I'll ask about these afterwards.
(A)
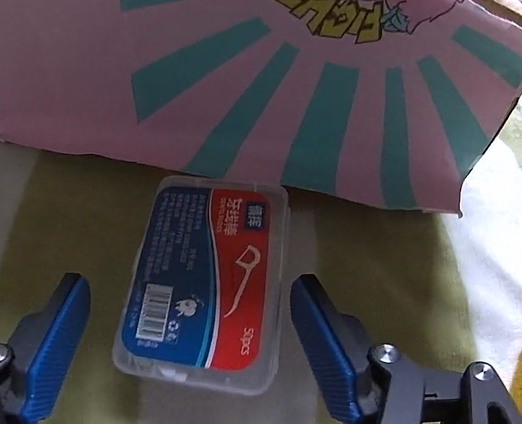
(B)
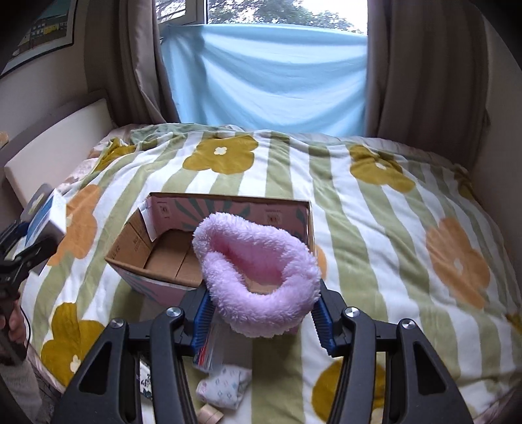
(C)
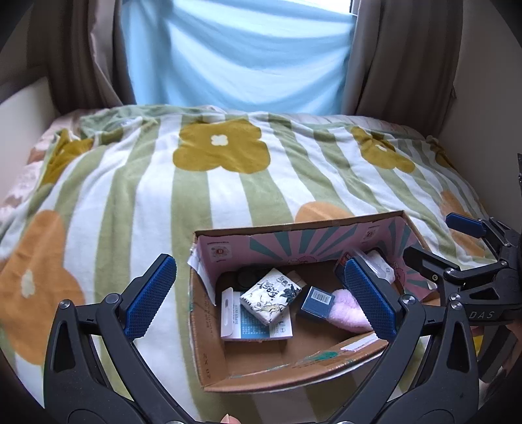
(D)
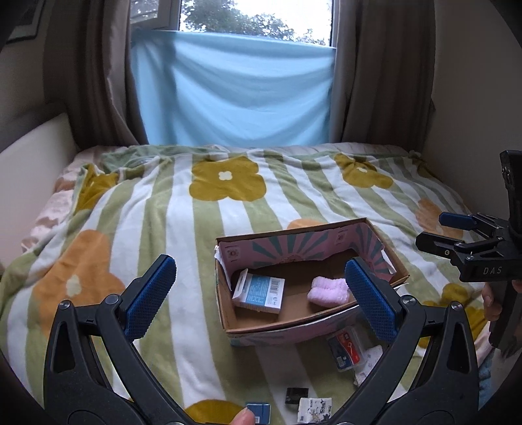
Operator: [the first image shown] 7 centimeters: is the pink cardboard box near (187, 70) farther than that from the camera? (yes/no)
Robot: Yes.
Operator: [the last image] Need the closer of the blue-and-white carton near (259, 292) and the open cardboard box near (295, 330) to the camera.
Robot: The open cardboard box.
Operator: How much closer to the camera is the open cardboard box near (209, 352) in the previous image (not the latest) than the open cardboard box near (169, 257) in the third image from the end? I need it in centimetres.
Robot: 22.0 centimeters.
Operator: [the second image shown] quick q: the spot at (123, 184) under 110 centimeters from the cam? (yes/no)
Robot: Yes.
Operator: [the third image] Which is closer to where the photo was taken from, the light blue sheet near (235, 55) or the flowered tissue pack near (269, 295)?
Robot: The flowered tissue pack.
